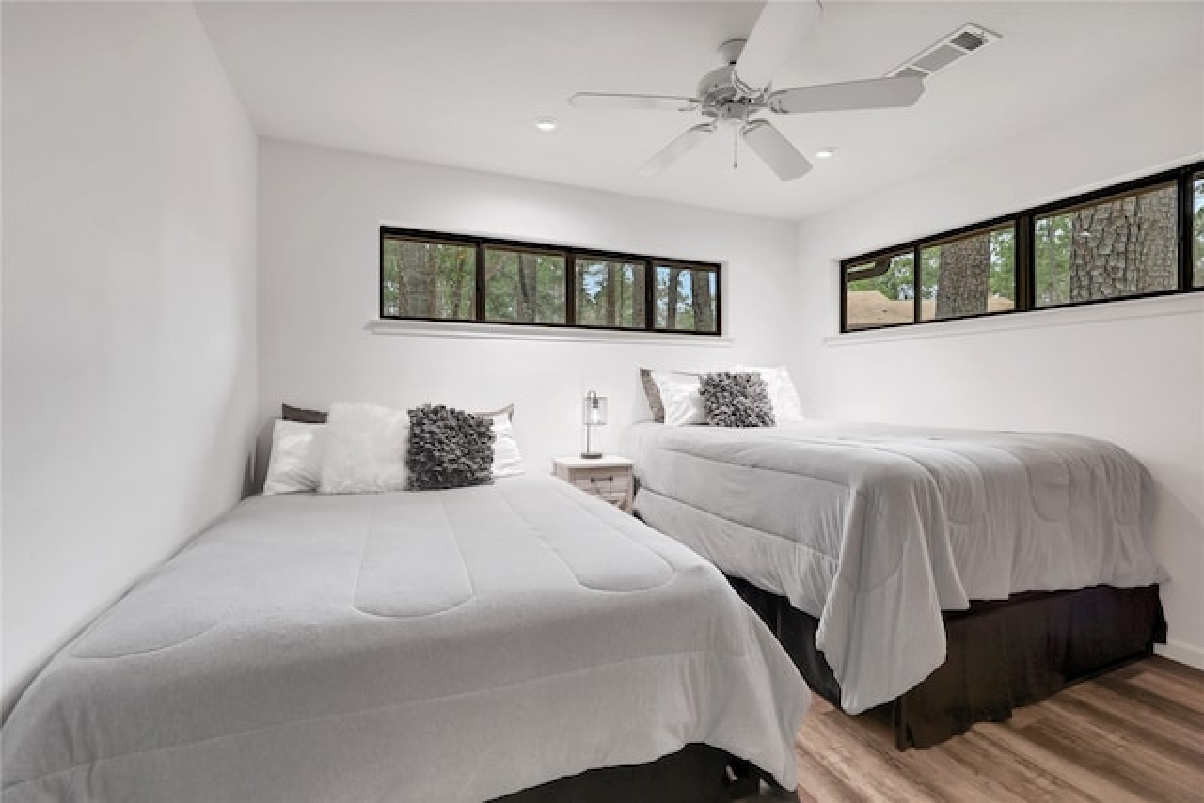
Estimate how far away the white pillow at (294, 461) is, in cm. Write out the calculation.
Edge pixels: (295, 421), (287, 493)
Actual size ≈ 32.9 cm
Size in the image = √((295 − 287)² + (493 − 421)²) = 72 px
Focal length ≈ 530 px
Depth = focal length × actual size / size in the image = 530 × 32.9 / 72 = 242.2 cm
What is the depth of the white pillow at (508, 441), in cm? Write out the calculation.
Edge pixels: (506, 412), (507, 476)
Actual size ≈ 33.2 cm
Size in the image = √((507 − 506)² + (476 − 412)²) = 64 px
Depth = focal length × actual size / size in the image = 530 × 33.2 / 64 = 274.9 cm
